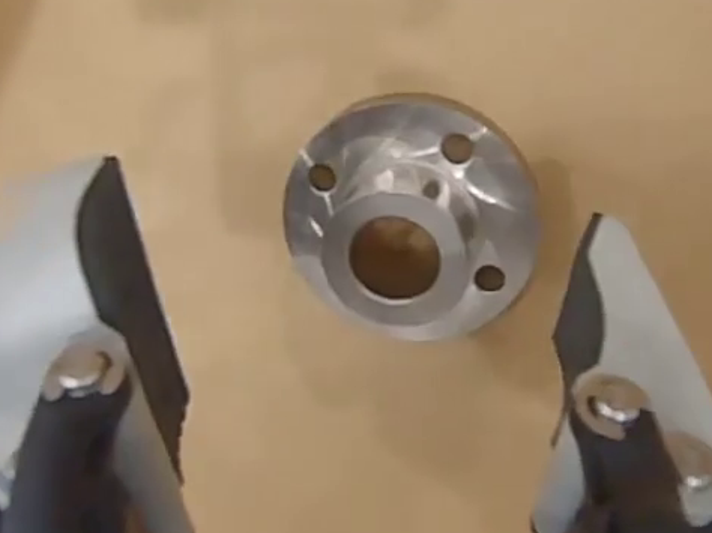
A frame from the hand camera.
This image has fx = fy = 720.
Operator: What width must the gripper clear to close on the silver round flange, in centimetres?
Robot: 5.1
